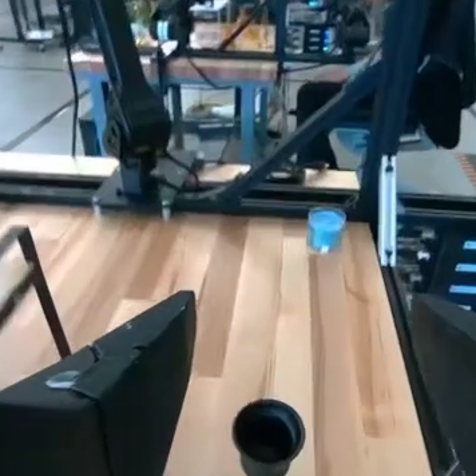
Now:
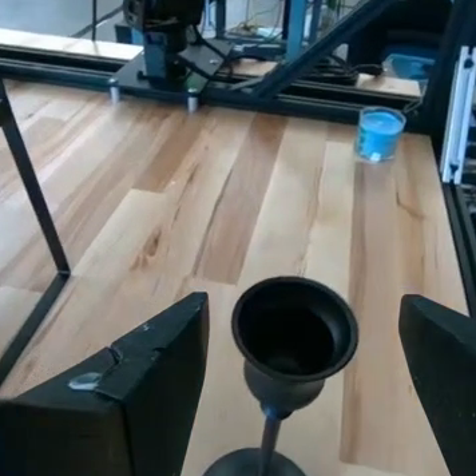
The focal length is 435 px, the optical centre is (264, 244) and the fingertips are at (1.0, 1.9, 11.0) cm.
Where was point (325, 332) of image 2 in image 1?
[288, 433]
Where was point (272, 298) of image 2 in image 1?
[254, 415]
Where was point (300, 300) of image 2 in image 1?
[272, 415]
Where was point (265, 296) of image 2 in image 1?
[250, 414]
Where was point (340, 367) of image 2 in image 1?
[296, 453]
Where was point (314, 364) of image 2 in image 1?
[283, 453]
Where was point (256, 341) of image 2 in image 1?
[245, 441]
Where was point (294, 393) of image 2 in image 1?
[271, 474]
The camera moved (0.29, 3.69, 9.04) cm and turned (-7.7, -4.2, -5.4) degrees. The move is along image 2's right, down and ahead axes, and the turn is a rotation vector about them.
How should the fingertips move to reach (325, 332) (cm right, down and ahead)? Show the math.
Match in image 1: (288, 433)
Lens distortion: small, but the shift is too small to rely on once the turn is undone
Estimated depth ~ 11.8 cm
Right of the camera = (x - centre x) * depth / focal length = (325 - 264) * 11.8 / 435 = 1.7 cm
Down from the camera = (y - centre y) * depth / focal length = (332 - 244) * 11.8 / 435 = 2.4 cm
From the fingertips = (right, down, depth) - fingertips = (1.7, 2.4, 11.8) - (1.0, 1.9, 11.0) = (0.7, 0.5, 0.8) cm
Between the fingers? maybe
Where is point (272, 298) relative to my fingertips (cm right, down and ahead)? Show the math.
Match in image 1: (254, 415)
Lens distortion: small
Without the rotation = (254, 415) rotated by (7.7, 4.2, 5.4) degrees = (273, 350)
Parallax in y = 350 - 298 = 52 px
Pixels from centre = 350 - 244 = 106 px
Depth = (focal length * move down - pixels from centre * move ahead) / parallax = (435 * 3.69 - 106 * 9.04) / 52 = (1605.15 - 958.24) / 52 = 646.91 / 52 = 12.4 cm
Right of the camera = (x - centre x) * depth / focal length = (272 - 264) * 12.4 / 435 = 0.2 cm
Down from the camera = (y - centre y) * depth / focal length = (298 - 244) * 12.4 / 435 = 1.5 cm
From the fingertips = (right, down, depth) - fingertips = (0.2, 1.5, 12.4) - (1.0, 1.9, 11.0) = (-0.8, -0.4, 1.4) cm
Between the fingers? no
